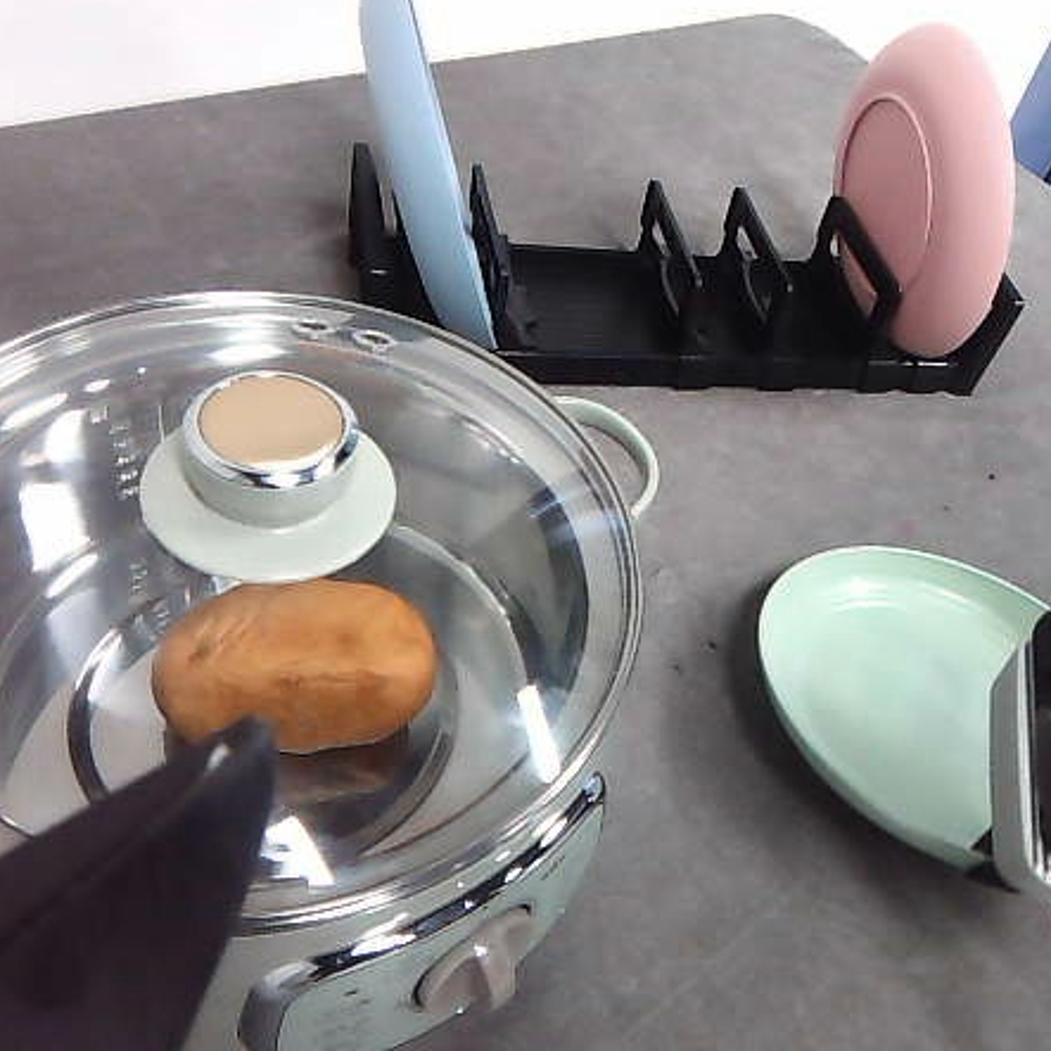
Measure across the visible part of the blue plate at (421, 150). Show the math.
Physical span ≈ 3.5 cm
Edges: (380, 170), (452, 152)
Span in pixels = √((452 - 380)² + (170 - 152)²) = 74 px
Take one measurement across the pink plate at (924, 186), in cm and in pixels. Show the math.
Physical span ≈ 19.6 cm
Edges: (924, 24), (924, 357)
Span in pixels = 357 - 24 = 333 px
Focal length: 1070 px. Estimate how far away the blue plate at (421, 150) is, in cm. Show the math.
Distance = focal length · physical span / span in pixels = 1070 · 3.5 / 74 = 50.6 cm
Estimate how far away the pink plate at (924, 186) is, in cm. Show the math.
Distance = focal length · physical span / span in pixels = 1070 · 19.6 / 333 = 63.0 cm
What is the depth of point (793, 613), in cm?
54.7
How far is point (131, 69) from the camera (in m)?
0.72
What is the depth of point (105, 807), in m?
0.09
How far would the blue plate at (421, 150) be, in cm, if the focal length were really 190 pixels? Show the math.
Distance = focal length · physical span / span in pixels = 190 · 3.5 / 74 = 9.0 cm
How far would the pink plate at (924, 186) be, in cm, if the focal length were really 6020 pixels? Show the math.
Distance = focal length · physical span / span in pixels = 6020 · 19.6 / 333 = 354.3 cm
